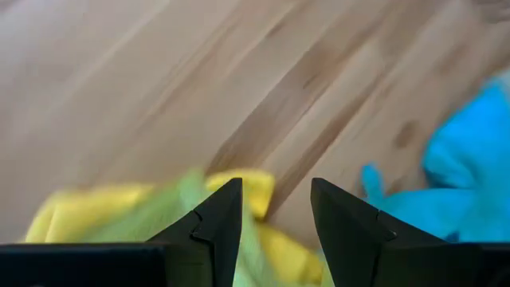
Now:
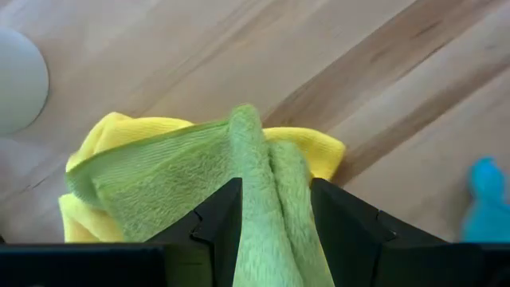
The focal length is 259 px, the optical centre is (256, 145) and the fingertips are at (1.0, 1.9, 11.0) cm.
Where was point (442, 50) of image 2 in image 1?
[326, 92]
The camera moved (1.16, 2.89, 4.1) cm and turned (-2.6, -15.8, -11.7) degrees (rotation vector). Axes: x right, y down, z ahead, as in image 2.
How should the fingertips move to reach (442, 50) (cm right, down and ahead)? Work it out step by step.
Match in image 1: (326, 92)
Lens distortion: small
Without the rotation = (326, 92) rotated by (2.6, 15.8, 11.7) degrees = (425, 97)
Disparity in y = 97 - 50 = 47 px
Pixels from centre = 97 - 145 = -48 px
Depth = (focal length * move down - pixels from centre * move ahead) / disparity = (259 * 2.89 - (-48) * 4.1) / 47 = (748.51 - (-196.8)) / 47 = 945.31 / 47 = 20.1 cm
Right of the camera: about 14.6 cm
Down from the camera: about -7.5 cm
Offset = (right, down, depth) - fingertips = (14.6, -7.5, 20.1) - (1.0, 1.9, 11.0) = (13.6, -9.4, 9.1) cm
Between the fingers? no
